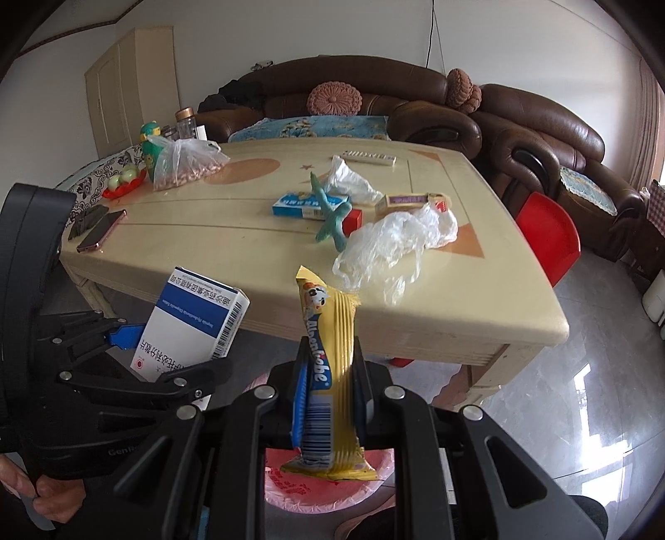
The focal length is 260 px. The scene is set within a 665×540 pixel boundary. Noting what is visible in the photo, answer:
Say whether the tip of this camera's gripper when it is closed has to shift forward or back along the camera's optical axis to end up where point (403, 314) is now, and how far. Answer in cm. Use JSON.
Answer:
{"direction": "forward", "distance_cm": 12.9}

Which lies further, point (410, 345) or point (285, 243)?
point (285, 243)

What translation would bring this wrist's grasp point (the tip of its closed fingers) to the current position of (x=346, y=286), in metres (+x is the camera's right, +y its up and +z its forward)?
(0.017, 0.030, 0.132)

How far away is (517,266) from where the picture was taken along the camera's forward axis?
30.3cm

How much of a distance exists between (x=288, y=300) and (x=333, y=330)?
179 mm

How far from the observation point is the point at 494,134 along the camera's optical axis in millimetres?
1001

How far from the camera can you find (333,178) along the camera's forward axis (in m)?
0.362

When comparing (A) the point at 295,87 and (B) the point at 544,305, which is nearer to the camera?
(B) the point at 544,305

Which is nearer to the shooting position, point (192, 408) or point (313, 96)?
point (192, 408)

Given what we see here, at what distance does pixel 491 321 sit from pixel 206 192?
59.1 cm

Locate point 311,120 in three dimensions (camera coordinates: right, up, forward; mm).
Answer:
(-102, 947, 1300)

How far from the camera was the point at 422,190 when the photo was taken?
476 mm

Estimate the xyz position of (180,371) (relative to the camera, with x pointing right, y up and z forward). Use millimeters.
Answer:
(-78, -48, 111)

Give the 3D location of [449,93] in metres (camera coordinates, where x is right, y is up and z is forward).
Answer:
(0.863, 1.338, 1.306)

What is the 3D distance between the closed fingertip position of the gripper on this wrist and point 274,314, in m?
0.185

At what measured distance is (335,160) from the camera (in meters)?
0.365

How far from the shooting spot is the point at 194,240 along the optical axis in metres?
0.368

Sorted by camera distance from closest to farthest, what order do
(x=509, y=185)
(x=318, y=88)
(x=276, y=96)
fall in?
(x=509, y=185) < (x=318, y=88) < (x=276, y=96)

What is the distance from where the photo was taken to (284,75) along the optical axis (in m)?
1.458

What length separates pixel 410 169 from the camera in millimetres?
574

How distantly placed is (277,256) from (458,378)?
394mm

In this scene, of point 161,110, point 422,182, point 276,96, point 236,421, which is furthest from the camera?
point 161,110

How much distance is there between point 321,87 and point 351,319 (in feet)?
6.082

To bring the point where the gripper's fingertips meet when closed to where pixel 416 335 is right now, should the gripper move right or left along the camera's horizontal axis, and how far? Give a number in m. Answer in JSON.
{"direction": "right", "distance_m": 0.097}

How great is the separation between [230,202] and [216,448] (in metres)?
0.471

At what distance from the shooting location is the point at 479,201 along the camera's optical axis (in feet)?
1.489

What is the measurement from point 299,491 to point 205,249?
16.94 inches
